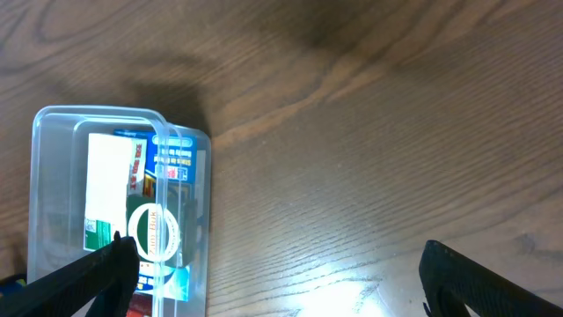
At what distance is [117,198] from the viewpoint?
0.29 metres

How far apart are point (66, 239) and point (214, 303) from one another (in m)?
0.18

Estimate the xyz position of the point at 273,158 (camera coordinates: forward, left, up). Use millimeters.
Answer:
(296, 6, -2)

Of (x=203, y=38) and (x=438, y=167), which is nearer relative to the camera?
(x=438, y=167)

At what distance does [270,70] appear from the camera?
0.29m

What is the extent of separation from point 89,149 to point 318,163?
0.24m

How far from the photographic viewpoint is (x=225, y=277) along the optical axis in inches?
12.34

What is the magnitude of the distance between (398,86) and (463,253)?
16.3 cm

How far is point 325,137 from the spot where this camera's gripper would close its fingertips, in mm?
201

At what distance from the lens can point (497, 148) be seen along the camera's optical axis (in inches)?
9.76

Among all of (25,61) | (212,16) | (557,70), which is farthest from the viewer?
(25,61)

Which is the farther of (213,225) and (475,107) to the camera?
(213,225)

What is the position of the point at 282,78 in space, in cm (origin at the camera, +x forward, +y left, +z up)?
(29.0, -0.4, 8.0)

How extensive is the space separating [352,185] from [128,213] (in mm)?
226

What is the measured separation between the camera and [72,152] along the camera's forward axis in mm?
311

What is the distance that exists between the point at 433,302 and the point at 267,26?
0.28 meters

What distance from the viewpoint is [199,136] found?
0.971ft

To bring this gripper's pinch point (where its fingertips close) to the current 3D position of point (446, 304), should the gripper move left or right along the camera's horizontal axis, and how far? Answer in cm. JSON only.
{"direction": "right", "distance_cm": 4.9}

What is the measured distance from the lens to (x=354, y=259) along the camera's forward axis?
11.05 inches

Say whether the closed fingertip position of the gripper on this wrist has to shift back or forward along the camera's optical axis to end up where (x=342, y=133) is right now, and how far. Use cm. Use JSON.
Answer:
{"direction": "forward", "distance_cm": 18.4}

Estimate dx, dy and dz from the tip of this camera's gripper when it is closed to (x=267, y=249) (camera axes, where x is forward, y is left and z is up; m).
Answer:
(0.206, 0.011, -0.062)

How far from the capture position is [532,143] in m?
0.24

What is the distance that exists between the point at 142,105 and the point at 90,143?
69 mm

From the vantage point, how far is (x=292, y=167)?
291 millimetres

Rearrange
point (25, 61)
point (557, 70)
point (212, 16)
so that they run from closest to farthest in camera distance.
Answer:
point (557, 70)
point (212, 16)
point (25, 61)

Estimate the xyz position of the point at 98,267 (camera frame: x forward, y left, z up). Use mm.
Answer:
(75, 48, -29)

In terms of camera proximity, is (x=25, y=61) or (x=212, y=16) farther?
(x=25, y=61)
